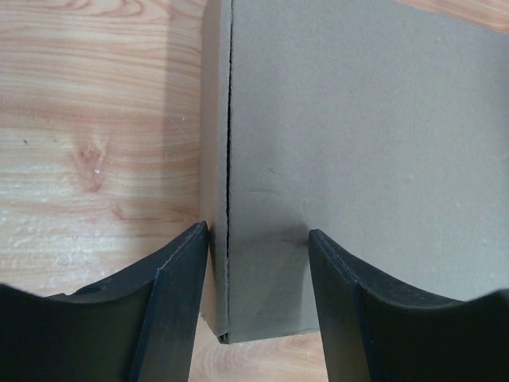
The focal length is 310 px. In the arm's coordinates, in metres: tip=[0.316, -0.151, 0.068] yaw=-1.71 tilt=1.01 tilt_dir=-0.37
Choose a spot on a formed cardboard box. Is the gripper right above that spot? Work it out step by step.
Formed cardboard box: at (355, 114)
Spot straight below the gripper: (257, 232)
Gap right in the image ≈ 0.052 m
Gap up in the image ≈ 0.064 m
Image right, in the arm's axes = (cos(yaw), sin(yaw)) = (cos(-1.71), sin(-1.71)) = (-0.139, -0.990)
Image up, in the arm's axes = (-sin(yaw), cos(yaw)) = (0.990, -0.139)
Move = gap right × image right + gap up × image up = 0.052 × (-0.139, -0.990) + 0.064 × (0.990, -0.139) = (0.056, -0.060) m
New position = tip + move = (0.316, -0.151) + (0.056, -0.060) = (0.372, -0.211) m
Distance to move = √(0.056² + (-0.060)²) = 0.082 m
Lined up (within 0.02 m)? 0.082 ≥ 0.02, so no
